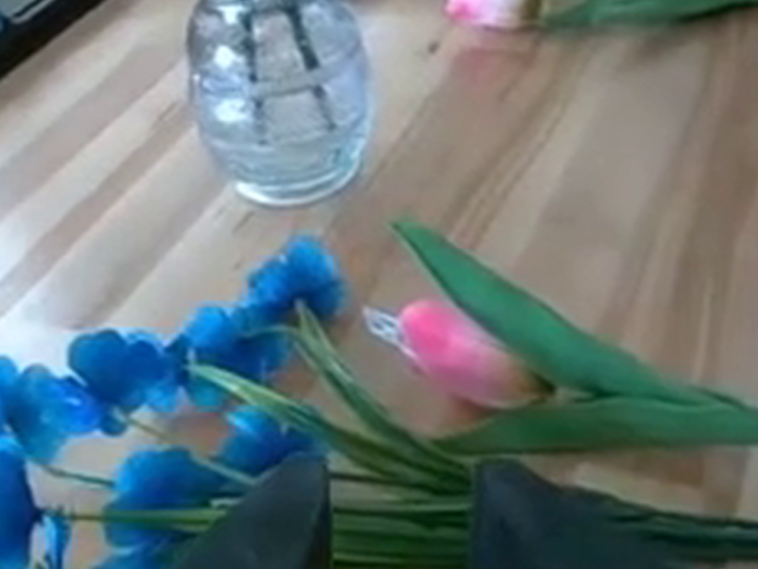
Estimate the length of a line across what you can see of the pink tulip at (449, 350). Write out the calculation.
True size ≈ 4.5 cm
Edge pixels: (399, 309), (518, 406)
Apparent size = √((518 - 399)² + (406 - 309)²) = 154 px
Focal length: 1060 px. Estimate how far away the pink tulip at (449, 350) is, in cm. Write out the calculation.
Distance from the camera = focal length · true size / apparent size = 1060 · 4.5 / 154 = 31.0 cm
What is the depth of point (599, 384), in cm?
29.7
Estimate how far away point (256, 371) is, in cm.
34.9
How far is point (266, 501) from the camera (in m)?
0.092
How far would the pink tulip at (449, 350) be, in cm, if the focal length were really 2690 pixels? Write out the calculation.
Distance from the camera = focal length · true size / apparent size = 2690 · 4.5 / 154 = 78.6 cm
